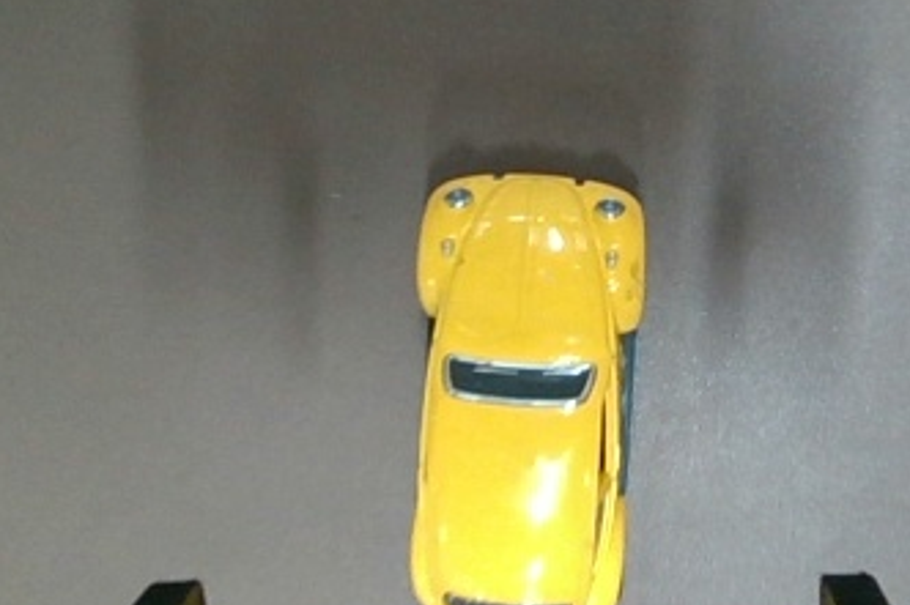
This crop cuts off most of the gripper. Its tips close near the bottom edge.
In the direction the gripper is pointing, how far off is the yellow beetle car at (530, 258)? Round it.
3 cm along the approach axis.
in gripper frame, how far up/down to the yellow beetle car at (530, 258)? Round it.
It's 5 cm up.
